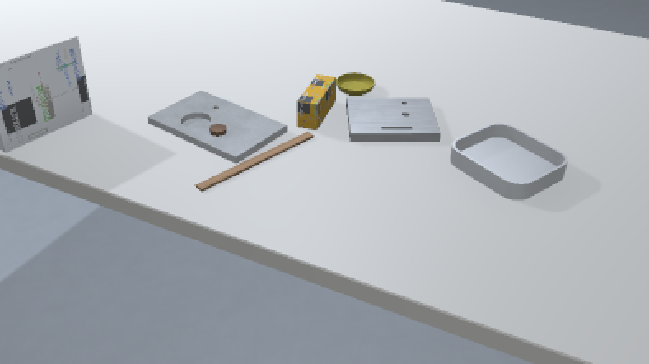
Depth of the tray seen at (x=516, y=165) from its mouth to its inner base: 0.023 metres
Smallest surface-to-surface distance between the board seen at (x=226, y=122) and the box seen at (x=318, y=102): 0.020 metres
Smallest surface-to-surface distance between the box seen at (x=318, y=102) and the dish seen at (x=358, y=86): 0.023 metres
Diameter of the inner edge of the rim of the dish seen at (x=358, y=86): 0.065 metres
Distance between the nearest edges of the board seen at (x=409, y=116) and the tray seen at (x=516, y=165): 0.039 metres
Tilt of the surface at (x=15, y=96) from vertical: 0 deg
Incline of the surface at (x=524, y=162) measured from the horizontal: 0 deg
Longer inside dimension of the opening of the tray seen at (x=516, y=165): 0.131 metres
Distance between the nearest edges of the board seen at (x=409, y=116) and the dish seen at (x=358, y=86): 0.022 metres
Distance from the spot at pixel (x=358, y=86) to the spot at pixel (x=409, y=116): 0.144 metres
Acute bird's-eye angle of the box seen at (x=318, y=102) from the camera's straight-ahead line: 17 deg
